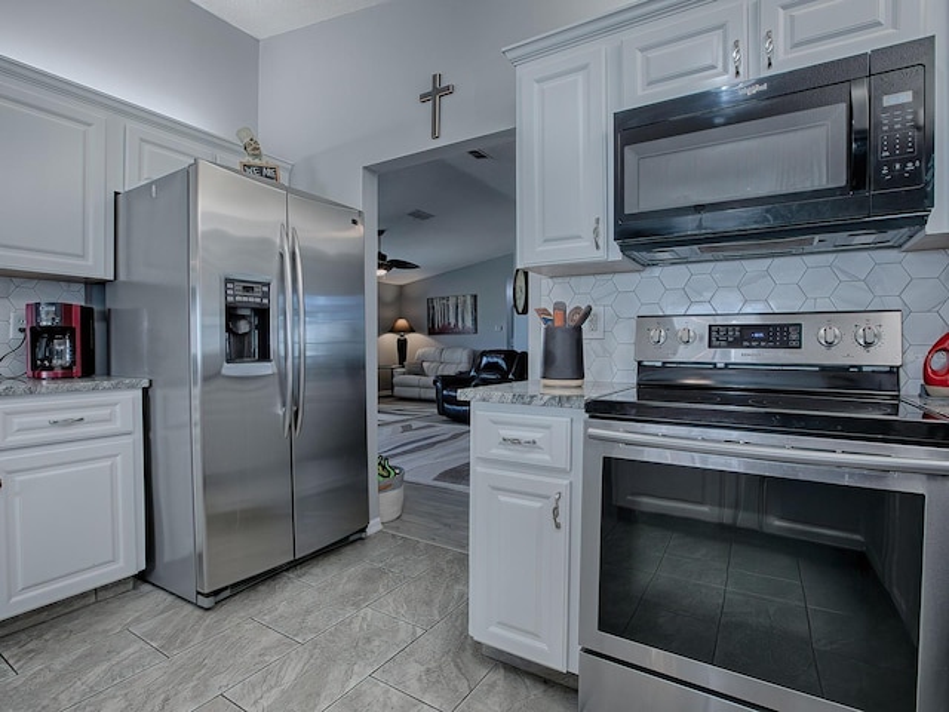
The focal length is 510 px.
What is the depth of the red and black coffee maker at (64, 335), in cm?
222.7
